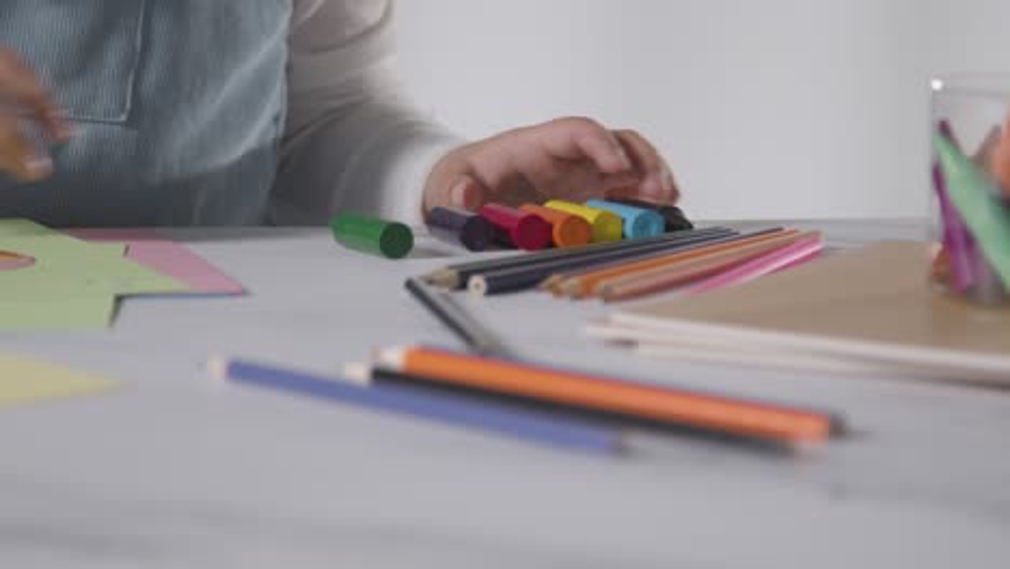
Say the depth of the green marker seen at (372, 236). [millimeters] Return JSON.
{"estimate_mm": 1050}
From this photo, how wide is the blue colored pencil seen at (424, 406)? [millimeters] Return JSON.
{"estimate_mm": 7}
Hey, how wide's the pink colored pencil seen at (760, 266)? [millimeters] Return JSON.
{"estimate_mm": 8}
Hey, how wide's the green marker seen at (372, 236)? [millimeters] Return JSON.
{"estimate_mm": 16}
